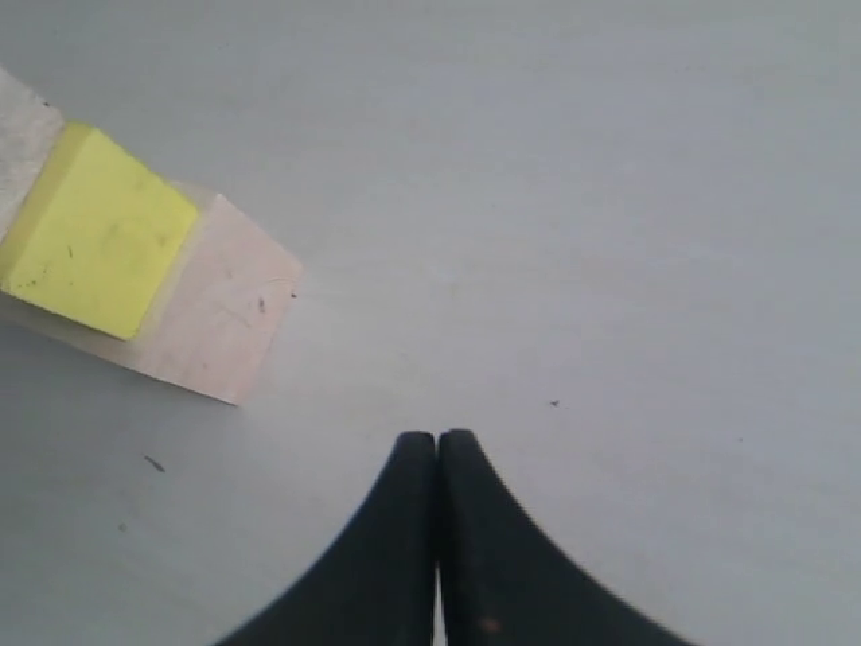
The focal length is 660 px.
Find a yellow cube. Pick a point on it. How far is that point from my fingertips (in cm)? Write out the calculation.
Where the fingertips would meet: at (436, 482), depth ≈ 12.0 cm
Yellow cube: at (90, 245), depth ≈ 23.1 cm
Ahead = object depth - fingertip depth = 23.1 - 12.0 = 11.1 cm
Right of the fingertips ≈ -11.8 cm
Down from the fingertips ≈ -5.1 cm
Total distance = √(ahead² + right² + down²) = √(11.1² + (-11.8)² + (-5.1)²) = 17.0 cm
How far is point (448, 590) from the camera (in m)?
0.10
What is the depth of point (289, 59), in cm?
39.5
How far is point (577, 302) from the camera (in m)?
0.30
